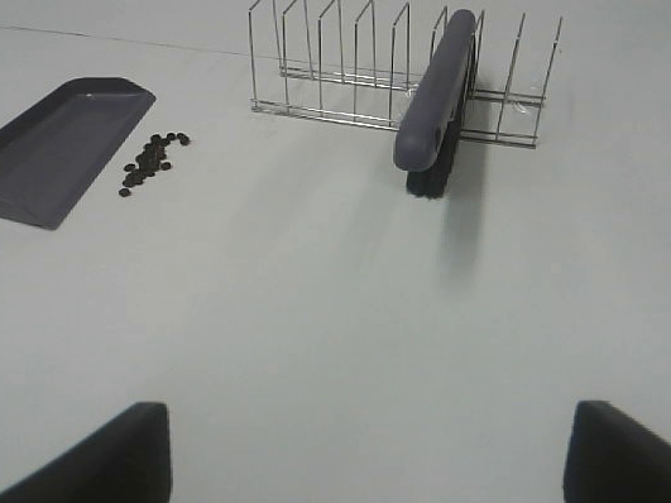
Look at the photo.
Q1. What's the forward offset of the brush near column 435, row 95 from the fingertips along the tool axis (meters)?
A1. 0.358 m

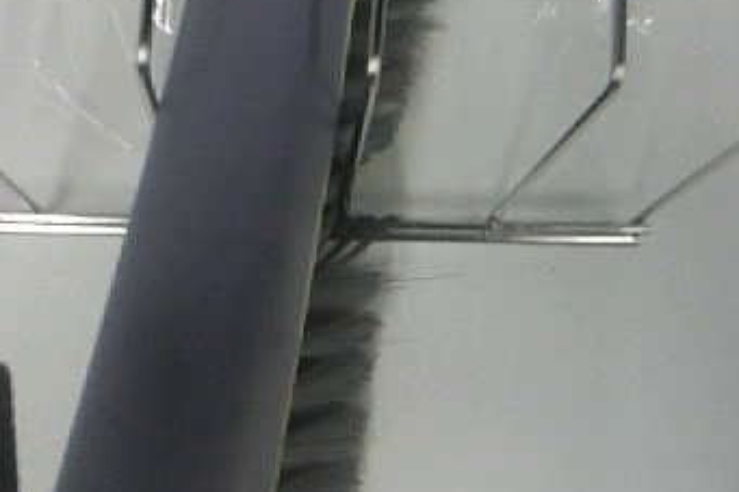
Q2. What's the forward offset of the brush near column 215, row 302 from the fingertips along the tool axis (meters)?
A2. 0.042 m

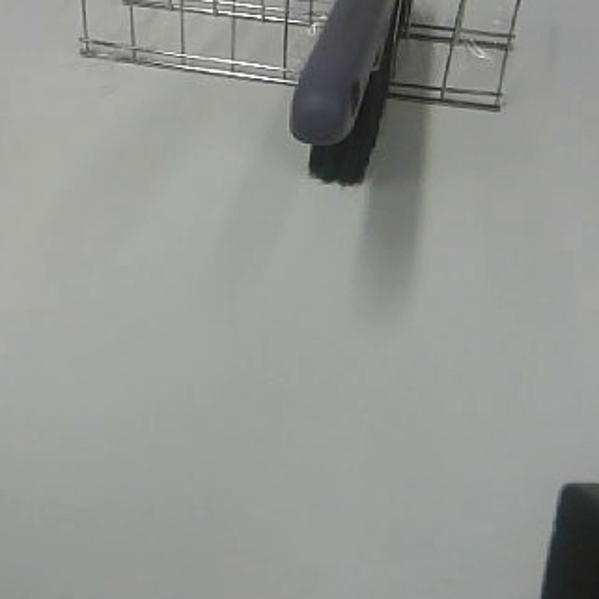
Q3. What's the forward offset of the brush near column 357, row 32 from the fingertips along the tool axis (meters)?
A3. 0.360 m

